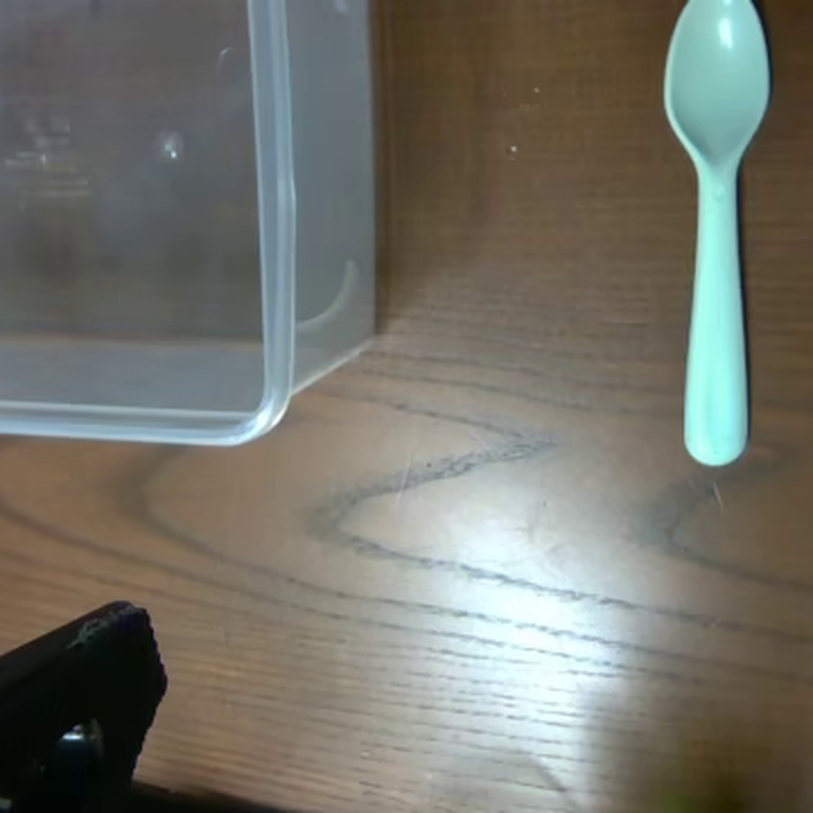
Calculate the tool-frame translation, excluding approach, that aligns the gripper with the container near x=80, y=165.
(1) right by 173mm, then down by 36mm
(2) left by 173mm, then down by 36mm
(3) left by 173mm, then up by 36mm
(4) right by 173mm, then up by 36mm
3

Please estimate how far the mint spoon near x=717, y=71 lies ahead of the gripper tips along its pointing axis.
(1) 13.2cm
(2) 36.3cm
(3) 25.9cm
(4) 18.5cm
4

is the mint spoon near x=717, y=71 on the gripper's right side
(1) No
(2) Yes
2

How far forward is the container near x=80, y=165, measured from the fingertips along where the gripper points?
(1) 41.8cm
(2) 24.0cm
2

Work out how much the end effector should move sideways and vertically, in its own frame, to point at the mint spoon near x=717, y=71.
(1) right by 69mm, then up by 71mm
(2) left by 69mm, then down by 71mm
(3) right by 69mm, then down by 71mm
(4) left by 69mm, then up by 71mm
1

